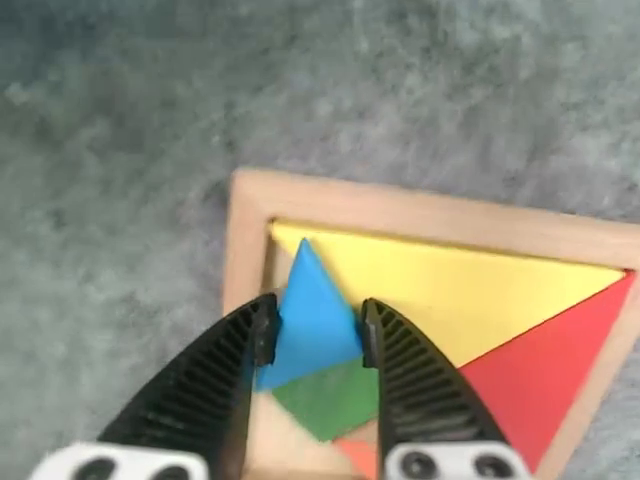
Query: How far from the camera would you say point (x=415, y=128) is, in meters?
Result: 0.115 m
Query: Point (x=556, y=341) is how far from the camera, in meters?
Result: 0.133 m
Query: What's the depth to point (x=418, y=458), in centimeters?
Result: 7.6 cm
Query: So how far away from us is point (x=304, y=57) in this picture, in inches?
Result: 4.2 in
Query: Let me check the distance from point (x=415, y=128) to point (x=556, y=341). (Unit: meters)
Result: 0.076 m
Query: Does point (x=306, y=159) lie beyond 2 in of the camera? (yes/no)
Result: yes
